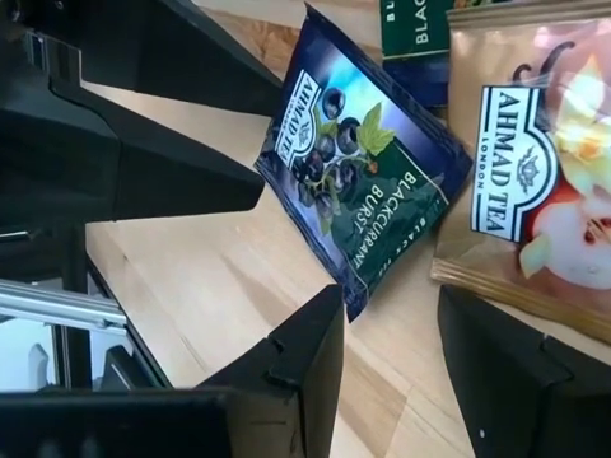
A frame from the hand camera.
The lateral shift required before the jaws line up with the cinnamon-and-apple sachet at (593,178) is 3.2 centimetres right.
